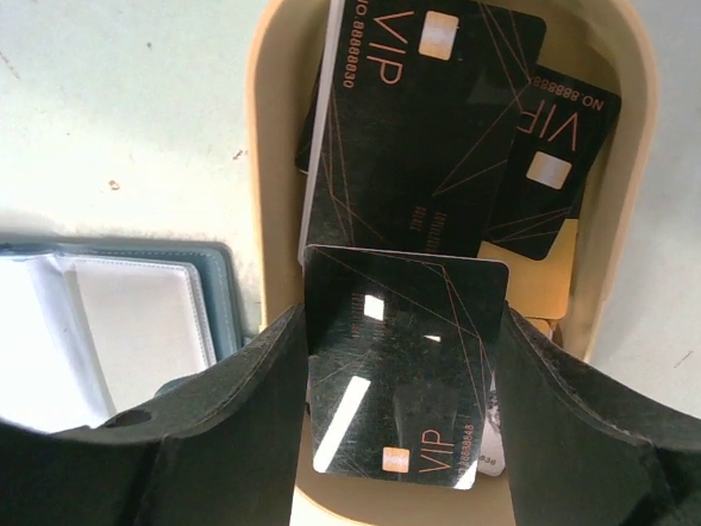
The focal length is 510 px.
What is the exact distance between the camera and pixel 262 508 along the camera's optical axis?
0.095 metres

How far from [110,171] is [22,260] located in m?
0.059

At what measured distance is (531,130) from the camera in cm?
14.1

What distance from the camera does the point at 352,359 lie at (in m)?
0.148

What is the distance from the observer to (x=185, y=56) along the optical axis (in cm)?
18.3

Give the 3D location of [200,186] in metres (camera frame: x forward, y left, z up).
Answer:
(0.202, 0.056, 0.029)

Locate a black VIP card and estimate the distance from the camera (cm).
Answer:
(405, 367), 14.6 cm

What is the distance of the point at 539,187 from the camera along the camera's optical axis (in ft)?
0.479

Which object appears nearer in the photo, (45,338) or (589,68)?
(589,68)

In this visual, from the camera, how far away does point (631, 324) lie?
17.5 cm

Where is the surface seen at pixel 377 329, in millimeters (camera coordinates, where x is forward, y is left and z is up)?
(142, -8, -18)

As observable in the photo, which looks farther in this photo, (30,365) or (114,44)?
(30,365)

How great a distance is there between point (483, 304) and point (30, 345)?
0.710ft

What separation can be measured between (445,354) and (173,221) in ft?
0.414

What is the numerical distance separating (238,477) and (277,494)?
0.028m

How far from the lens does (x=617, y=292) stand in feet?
0.565

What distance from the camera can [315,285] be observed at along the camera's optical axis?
0.139 m

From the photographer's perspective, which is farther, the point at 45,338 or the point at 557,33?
the point at 45,338

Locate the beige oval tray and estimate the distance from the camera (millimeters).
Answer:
(258,129), 140 millimeters
